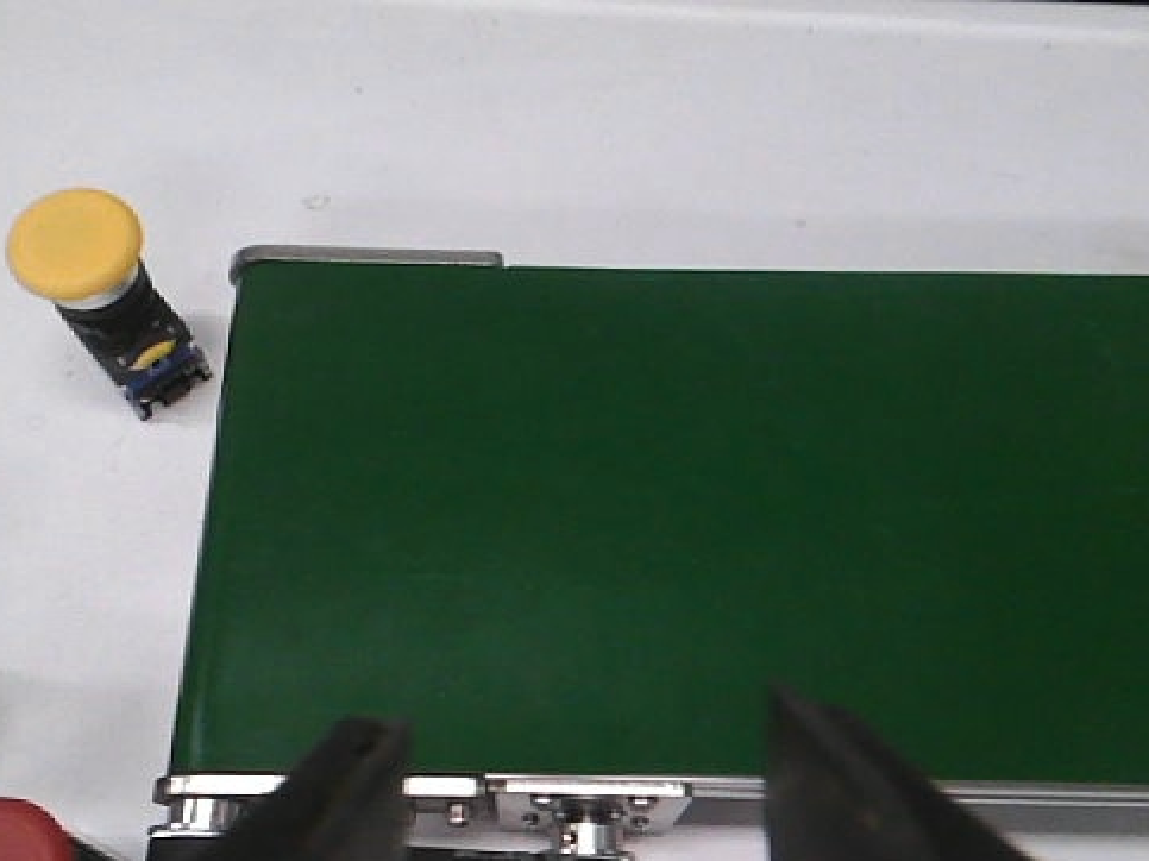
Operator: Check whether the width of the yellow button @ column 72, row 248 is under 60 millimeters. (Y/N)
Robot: Y
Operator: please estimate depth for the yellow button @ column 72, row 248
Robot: 0.337 meters or so.
